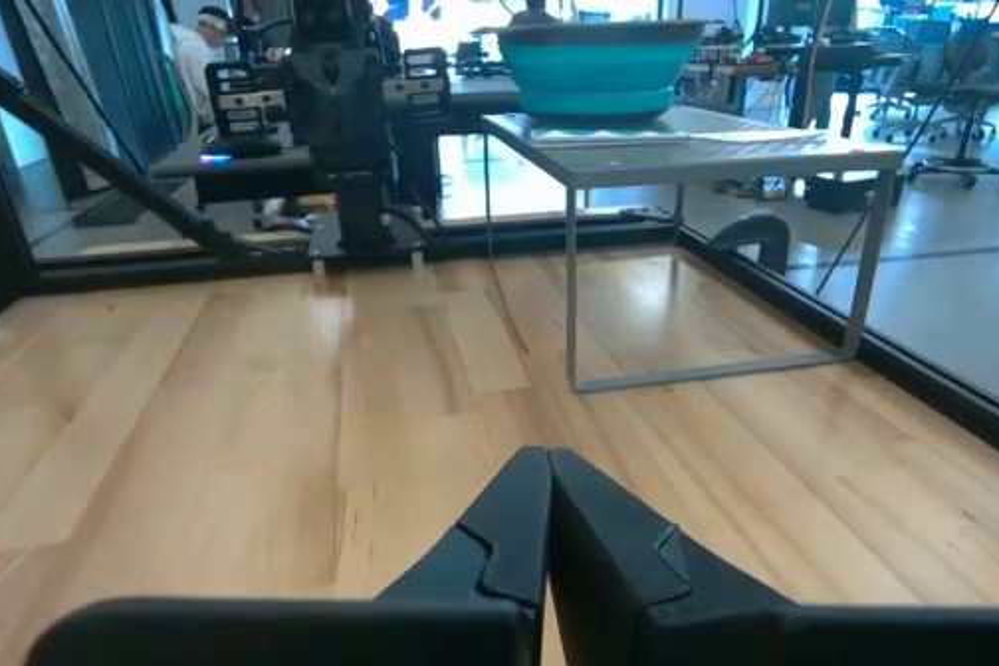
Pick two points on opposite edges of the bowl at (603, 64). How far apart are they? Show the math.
True span ≈ 14.3 cm
Edge pixels: (511, 72), (683, 67)
Apparent span = √((683 − 511)² + (72 − 67)²) = 172 px
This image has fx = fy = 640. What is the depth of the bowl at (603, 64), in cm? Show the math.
Depth = focal length × true span ÷ apparent span = 640 × 14.3 ÷ 172 = 53.2 cm
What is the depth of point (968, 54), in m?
4.485
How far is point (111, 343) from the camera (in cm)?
55.0
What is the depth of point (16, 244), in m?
0.639
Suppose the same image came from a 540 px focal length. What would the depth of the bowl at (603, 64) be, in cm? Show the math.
Depth = focal length × true span ÷ apparent span = 540 × 14.3 ÷ 172 = 44.9 cm
